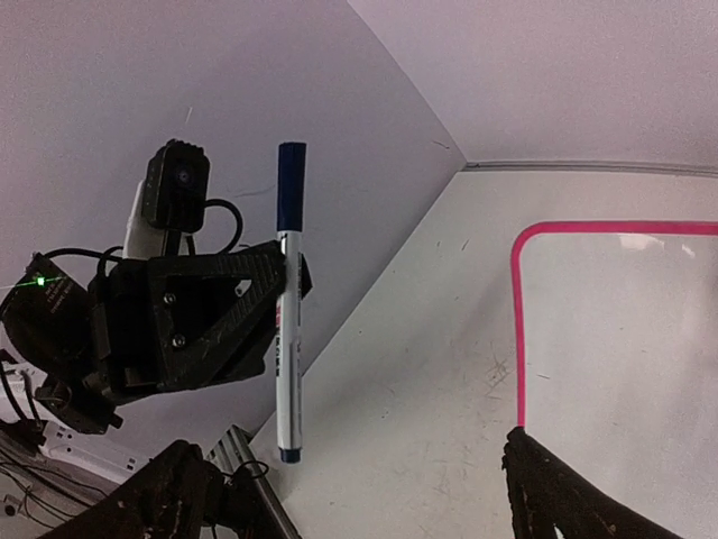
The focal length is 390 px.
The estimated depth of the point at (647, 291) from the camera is 15.7 cm.
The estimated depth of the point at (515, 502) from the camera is 7.6 cm.
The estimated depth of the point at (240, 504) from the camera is 49.9 cm.
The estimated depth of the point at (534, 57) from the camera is 48.6 cm.
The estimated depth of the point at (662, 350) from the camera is 15.4 cm.
